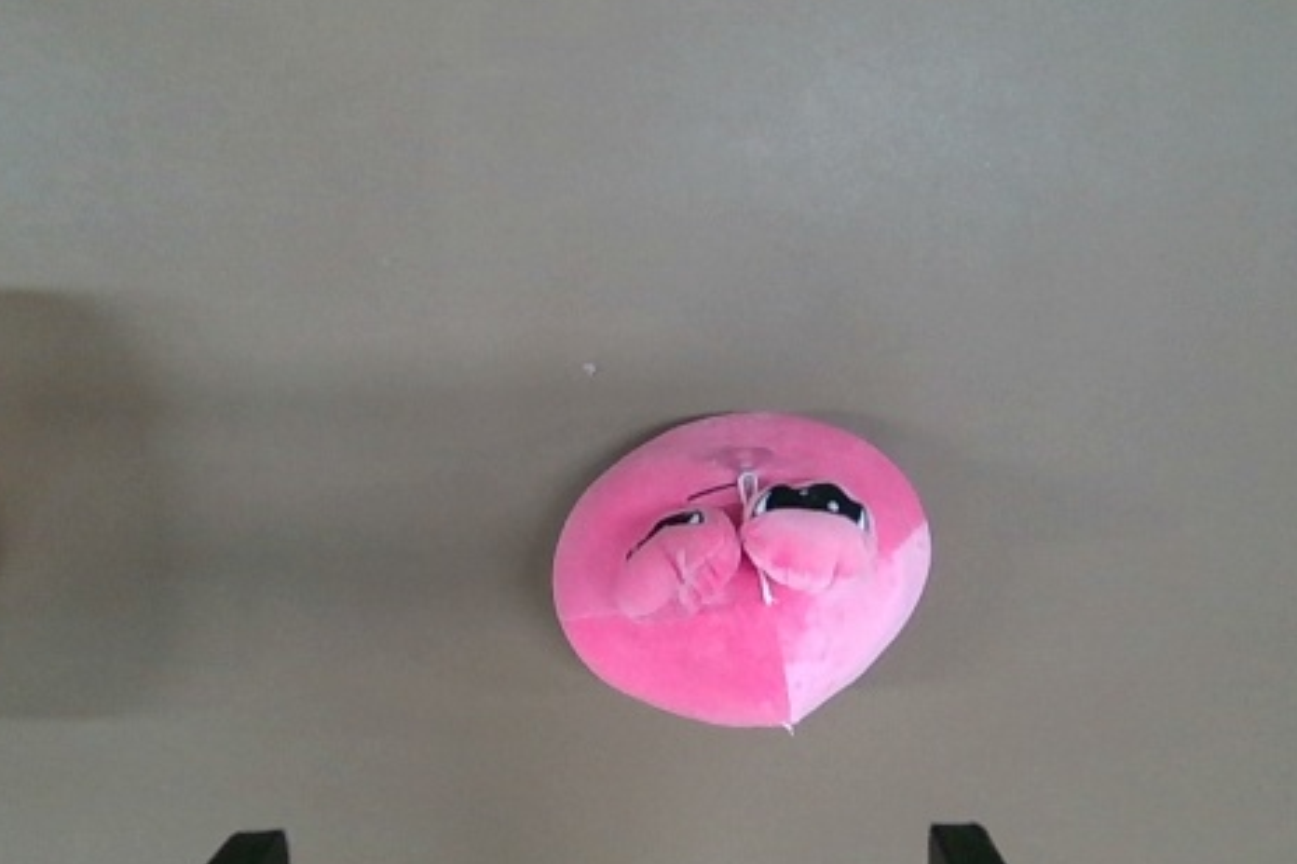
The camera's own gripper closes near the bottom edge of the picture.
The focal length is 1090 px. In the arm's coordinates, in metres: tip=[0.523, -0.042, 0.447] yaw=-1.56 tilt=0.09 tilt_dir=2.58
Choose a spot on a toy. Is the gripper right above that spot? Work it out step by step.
Toy: at (747, 560)
Where the gripper would land: (690, 425)
Gap right in the image: about 0.026 m
Gap up in the image: about -0.038 m
Image right, in the arm's axes = (cos(yaw), sin(yaw)) = (cos(-1.56), sin(-1.56)) = (0.011, -1.000)
Image up, in the arm's axes = (-sin(yaw), cos(yaw)) = (1.000, 0.011)
Move = gap right * image right + gap up * image up = 0.026 * (0.011, -1.000) + (-0.038) * (1.000, 0.011) = (-0.038, -0.026) m
New position = tip + move = (0.523, -0.042) + (-0.038, -0.026) = (0.485, -0.068) m
Distance to move = sqrt((-0.038)^2 + (-0.026)^2) = 0.046 m
Lined up (within 0.02 m)? 0.046 >= 0.02, so no
